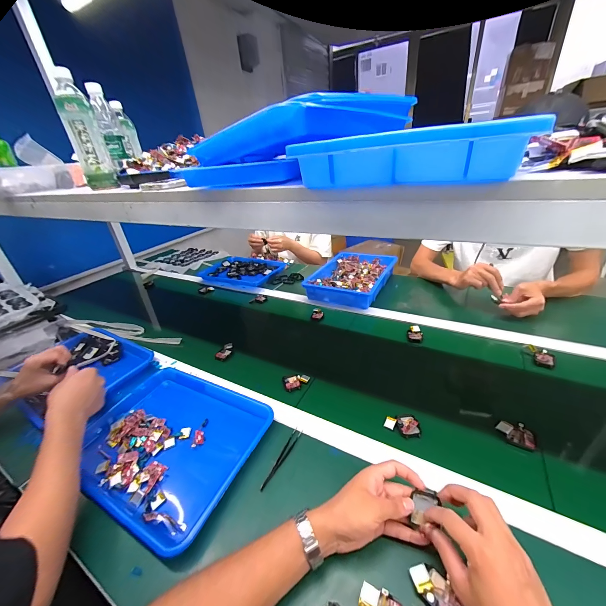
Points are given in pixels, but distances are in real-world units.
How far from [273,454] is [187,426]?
0.192 metres

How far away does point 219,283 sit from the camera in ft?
3.495

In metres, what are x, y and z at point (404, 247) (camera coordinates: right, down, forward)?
(0.926, -0.504, 2.466)

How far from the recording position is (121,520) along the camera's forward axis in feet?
1.311

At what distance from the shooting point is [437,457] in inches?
17.94

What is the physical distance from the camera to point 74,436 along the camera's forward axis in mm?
404

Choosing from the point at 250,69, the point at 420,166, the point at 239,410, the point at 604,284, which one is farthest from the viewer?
the point at 250,69

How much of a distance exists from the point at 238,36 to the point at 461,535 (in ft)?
9.719

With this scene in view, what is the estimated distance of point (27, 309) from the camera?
72.9cm

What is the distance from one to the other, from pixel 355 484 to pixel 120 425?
0.455m

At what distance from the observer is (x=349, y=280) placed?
3.156ft

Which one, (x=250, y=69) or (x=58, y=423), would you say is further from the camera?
(x=250, y=69)

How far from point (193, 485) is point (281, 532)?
193mm

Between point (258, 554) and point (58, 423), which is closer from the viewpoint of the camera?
point (258, 554)

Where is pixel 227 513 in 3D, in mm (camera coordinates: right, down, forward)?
(-111, 311, 398)

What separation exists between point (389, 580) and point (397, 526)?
0.053m

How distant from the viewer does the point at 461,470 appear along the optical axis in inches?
17.27

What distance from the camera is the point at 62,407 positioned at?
410mm

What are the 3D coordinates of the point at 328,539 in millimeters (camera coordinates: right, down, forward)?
(30, 278, 318)

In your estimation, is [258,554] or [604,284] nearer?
[258,554]

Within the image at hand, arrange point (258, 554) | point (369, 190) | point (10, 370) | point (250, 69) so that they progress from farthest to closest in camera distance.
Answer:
point (250, 69) → point (10, 370) → point (258, 554) → point (369, 190)

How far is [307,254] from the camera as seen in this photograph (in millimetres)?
1267

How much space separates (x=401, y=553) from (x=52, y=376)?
2.306 feet
